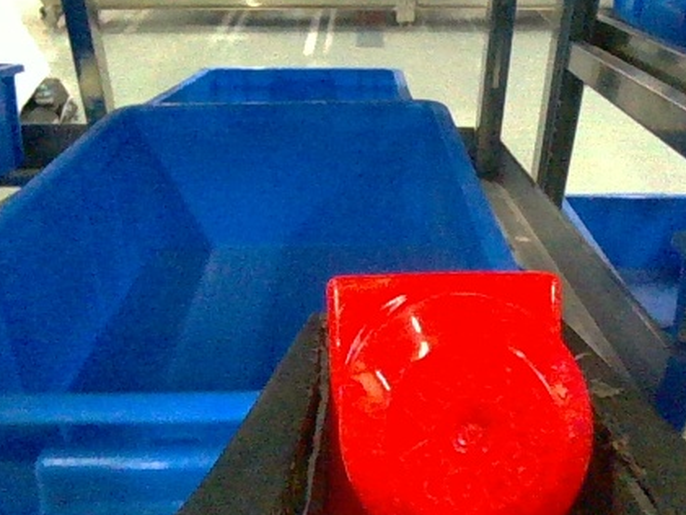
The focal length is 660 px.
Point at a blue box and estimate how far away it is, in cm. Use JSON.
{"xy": [79, 374], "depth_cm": 51.4}
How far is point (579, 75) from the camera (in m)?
0.990
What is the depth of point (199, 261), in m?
0.702
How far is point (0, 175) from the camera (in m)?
1.115
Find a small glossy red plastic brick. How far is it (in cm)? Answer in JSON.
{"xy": [463, 411], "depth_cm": 6.8}
